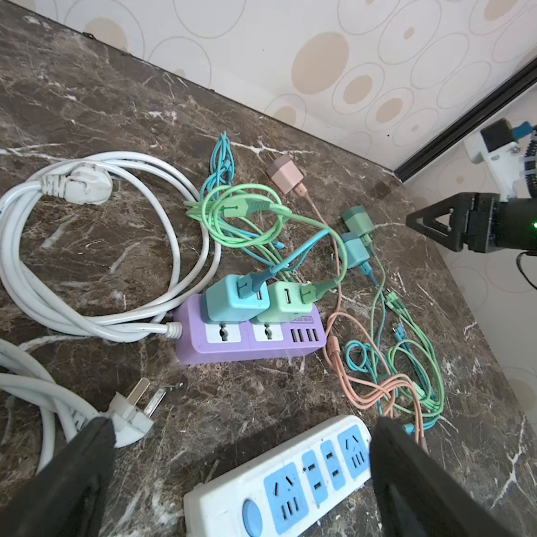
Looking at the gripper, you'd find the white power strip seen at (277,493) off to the right in this shot.
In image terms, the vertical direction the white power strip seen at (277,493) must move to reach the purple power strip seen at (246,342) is up.
